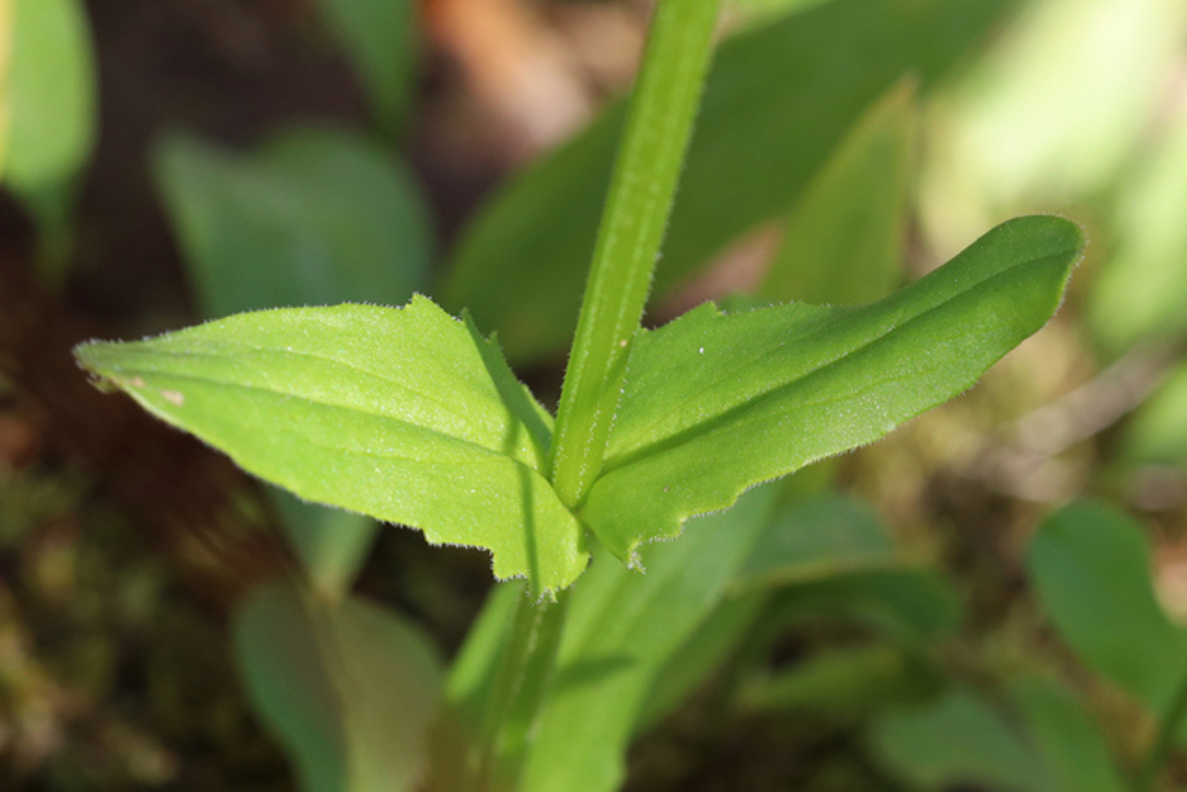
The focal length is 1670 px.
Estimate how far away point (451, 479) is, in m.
0.084
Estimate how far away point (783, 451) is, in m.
0.084
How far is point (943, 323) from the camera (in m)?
0.082
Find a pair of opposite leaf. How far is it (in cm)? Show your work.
Pixel: (670, 418)
Opposite edges: (84, 366), (1056, 306)
Apparent size = √((1056 - 84)² + (366 - 306)²) = 974 px
Physical size ≈ 4.9 cm
Distance = focal length · physical size / apparent size = 1670 · 4.9 / 974 = 8.4 cm
